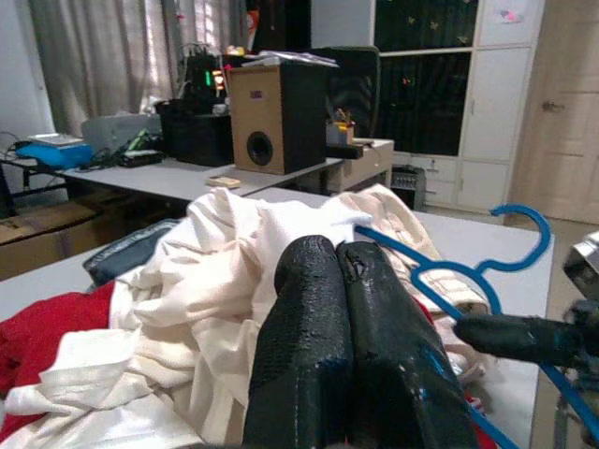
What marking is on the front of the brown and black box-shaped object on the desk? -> It has a dark round circle near the bottom of its front.
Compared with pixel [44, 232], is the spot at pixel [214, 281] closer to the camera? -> Yes.
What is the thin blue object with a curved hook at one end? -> A clothes hanger
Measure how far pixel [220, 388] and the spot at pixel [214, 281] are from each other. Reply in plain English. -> It comes to 0.074 meters.
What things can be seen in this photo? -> Clothes, a hanger, tables, a curtain, a door, cabinets and black gripper fingers
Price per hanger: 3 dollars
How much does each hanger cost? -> 3 dollars
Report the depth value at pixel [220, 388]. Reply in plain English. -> Looks like 0.256 meters.
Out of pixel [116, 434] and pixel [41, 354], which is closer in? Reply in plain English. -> Pixel [116, 434] is in front.
